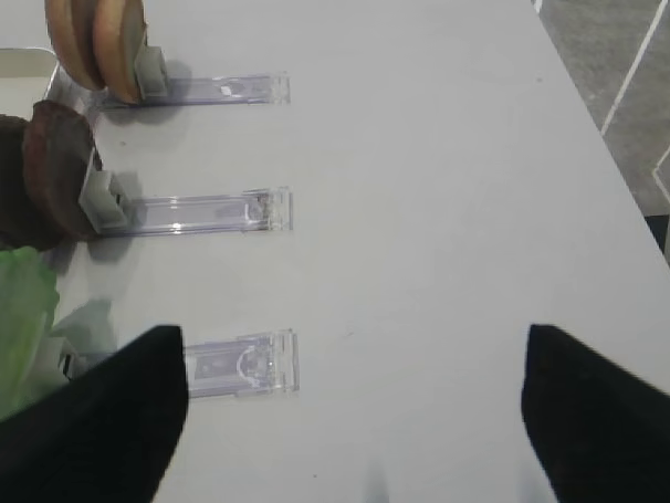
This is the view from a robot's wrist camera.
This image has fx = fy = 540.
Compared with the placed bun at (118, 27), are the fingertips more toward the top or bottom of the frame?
bottom
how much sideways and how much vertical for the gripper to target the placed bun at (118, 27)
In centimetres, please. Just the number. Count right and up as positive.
[-17.6, +7.2]
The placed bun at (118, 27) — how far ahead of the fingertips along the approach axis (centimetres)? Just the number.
33.7
